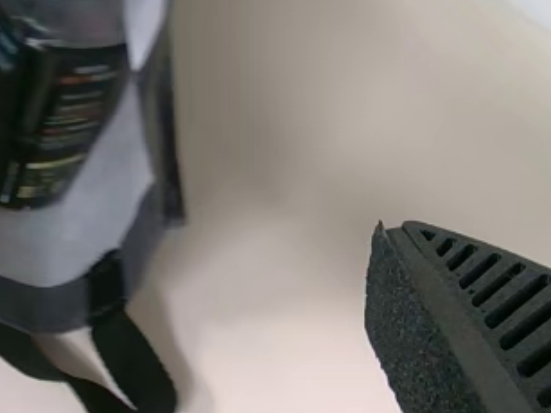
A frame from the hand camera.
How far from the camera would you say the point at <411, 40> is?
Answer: 46.3 centimeters or so.
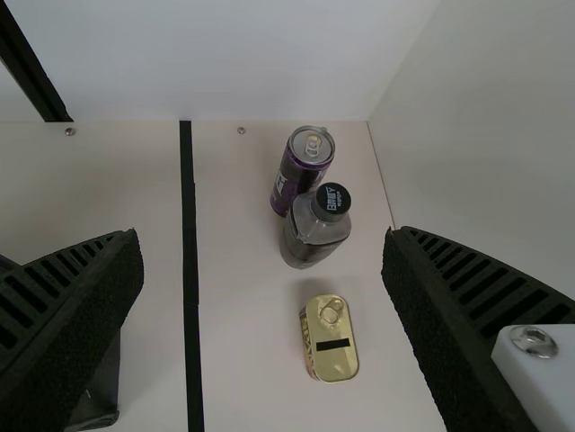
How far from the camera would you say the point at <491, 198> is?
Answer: 37.2 centimeters or so.
